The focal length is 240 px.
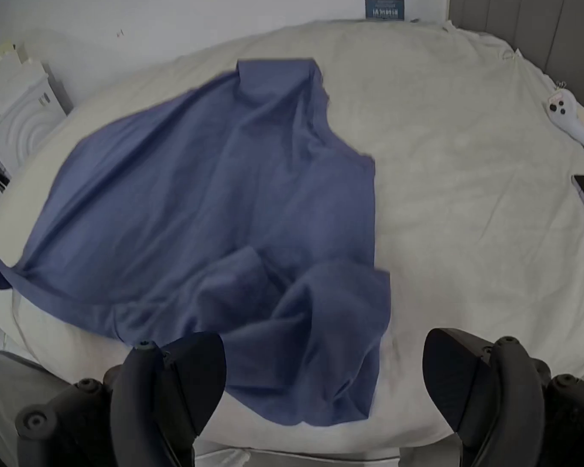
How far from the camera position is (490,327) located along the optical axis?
0.412 ft

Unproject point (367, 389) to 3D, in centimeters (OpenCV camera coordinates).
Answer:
(4.3, 9.6, 12.4)

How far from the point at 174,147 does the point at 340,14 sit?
3.297 ft

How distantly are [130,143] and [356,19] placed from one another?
95.4cm

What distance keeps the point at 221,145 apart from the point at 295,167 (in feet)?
0.350

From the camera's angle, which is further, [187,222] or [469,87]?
[469,87]

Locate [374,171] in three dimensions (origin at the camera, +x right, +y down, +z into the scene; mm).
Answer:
(78, -60, 217)

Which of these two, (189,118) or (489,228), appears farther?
(189,118)

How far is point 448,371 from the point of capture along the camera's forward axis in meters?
0.061

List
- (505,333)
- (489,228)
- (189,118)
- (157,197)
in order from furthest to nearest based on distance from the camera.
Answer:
(189,118)
(157,197)
(489,228)
(505,333)

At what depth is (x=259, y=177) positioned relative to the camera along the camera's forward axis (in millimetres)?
242

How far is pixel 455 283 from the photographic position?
0.150 meters

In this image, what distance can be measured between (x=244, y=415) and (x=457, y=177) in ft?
0.918

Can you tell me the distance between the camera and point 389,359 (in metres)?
0.137

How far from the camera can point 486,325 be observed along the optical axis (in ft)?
0.418

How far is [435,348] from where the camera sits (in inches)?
2.89

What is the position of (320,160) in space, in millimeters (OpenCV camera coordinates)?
(27, -71, 228)

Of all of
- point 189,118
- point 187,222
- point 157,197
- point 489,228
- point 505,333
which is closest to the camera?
point 505,333

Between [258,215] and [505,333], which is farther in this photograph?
[258,215]

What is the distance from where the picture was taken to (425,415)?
116mm

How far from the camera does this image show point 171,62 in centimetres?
79.5

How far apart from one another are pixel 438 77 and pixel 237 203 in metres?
0.386

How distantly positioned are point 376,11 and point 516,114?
3.029 feet
